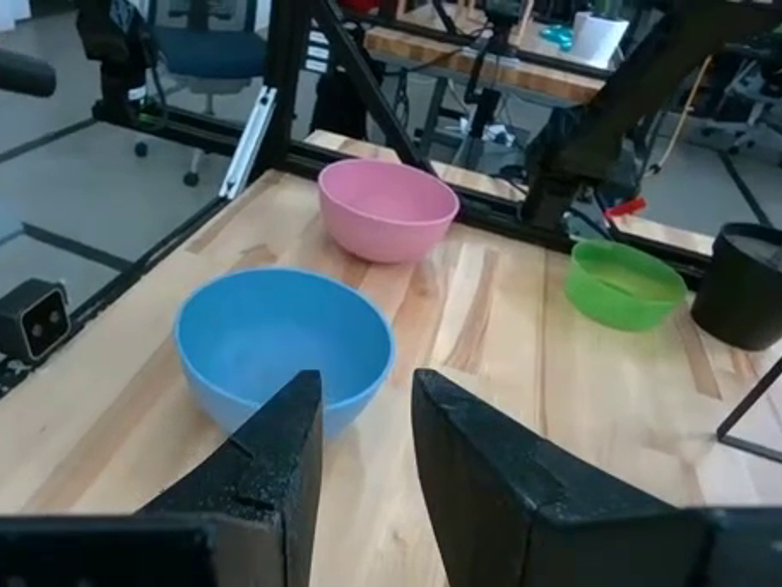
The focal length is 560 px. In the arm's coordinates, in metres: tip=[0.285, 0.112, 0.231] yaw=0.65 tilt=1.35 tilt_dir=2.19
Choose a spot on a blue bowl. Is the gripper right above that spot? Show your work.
Blue bowl: at (272, 322)
Going straight down, the gripper lands: below the picture
Offset right in the picture ≈ -0.030 m
Offset up in the picture ≈ 0.290 m
Picture right, in the arm's axes = (cos(yaw), sin(yaw)) = (cos(0.65), sin(0.65)) = (0.796, 0.605)
Picture up, in the arm's axes = (-sin(yaw), cos(yaw)) = (-0.605, 0.796)
Move = offset right × picture right + offset up × picture up = -0.030 × (0.796, 0.605) + 0.290 × (-0.605, 0.796) = (-0.199, 0.213) m
New position = tip + move = (0.285, 0.112) + (-0.199, 0.213) = (0.086, 0.325) m
Distance to move = √((-0.199)² + 0.213²) = 0.291 m
Lined up (within 0.02 m)? 0.291 ≥ 0.02, so no
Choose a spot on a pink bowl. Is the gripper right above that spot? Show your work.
Pink bowl: at (380, 228)
Going straight down, the gripper lands: below the picture
Offset right in the picture ≈ 0.062 m
Offset up in the picture ≈ 0.419 m
Picture right, in the arm's axes = (cos(yaw), sin(yaw)) = (cos(0.65), sin(0.65)) = (0.796, 0.605)
Picture up, in the arm's axes = (-sin(yaw), cos(yaw)) = (-0.605, 0.796)
Move = offset right × picture right + offset up × picture up = 0.062 × (0.796, 0.605) + 0.419 × (-0.605, 0.796) = (-0.204, 0.371) m
New position = tip + move = (0.285, 0.112) + (-0.204, 0.371) = (0.081, 0.483) m
Distance to move = √((-0.204)² + 0.371²) = 0.423 m
Lined up (within 0.02 m)? 0.423 ≥ 0.02, so no
